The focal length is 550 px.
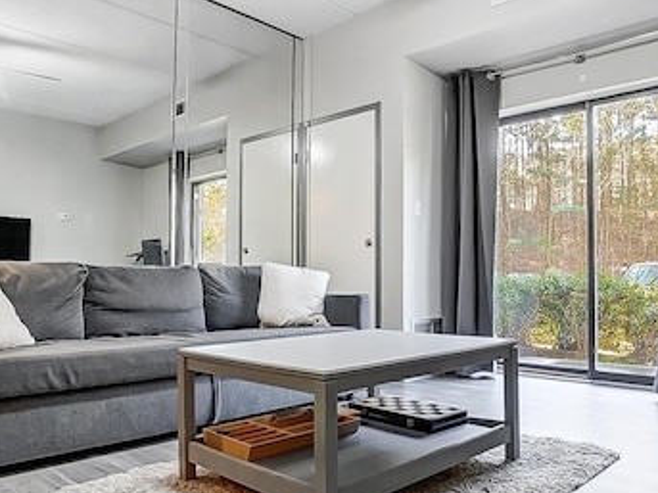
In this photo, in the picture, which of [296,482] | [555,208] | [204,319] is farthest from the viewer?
[555,208]

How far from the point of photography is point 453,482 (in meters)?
1.84

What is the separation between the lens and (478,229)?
437cm

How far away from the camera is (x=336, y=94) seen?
189 inches

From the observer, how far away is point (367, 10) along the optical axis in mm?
4562

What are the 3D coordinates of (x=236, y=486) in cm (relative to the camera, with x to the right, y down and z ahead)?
(-31, 82, 185)

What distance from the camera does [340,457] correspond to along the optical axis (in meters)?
1.69

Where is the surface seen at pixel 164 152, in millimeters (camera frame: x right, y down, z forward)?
(-1275, -718, 4484)

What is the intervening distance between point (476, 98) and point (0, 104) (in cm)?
340

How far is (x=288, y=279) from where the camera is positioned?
3781 millimetres

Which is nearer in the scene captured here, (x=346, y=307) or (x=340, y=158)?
(x=346, y=307)

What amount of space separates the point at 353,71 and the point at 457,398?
280cm

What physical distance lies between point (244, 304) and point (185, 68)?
6.71 feet

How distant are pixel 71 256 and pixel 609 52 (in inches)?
159

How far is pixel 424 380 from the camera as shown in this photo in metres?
4.12

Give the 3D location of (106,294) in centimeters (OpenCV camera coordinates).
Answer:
(-121, 28, 312)

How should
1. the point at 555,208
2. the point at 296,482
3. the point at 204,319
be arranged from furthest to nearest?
the point at 555,208 > the point at 204,319 > the point at 296,482

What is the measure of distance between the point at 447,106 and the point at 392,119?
61cm

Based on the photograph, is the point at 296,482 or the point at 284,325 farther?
the point at 284,325

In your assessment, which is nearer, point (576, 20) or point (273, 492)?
point (273, 492)

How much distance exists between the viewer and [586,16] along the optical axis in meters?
3.52

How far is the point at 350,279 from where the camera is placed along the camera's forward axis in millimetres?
4572

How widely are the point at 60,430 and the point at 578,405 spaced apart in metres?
2.68
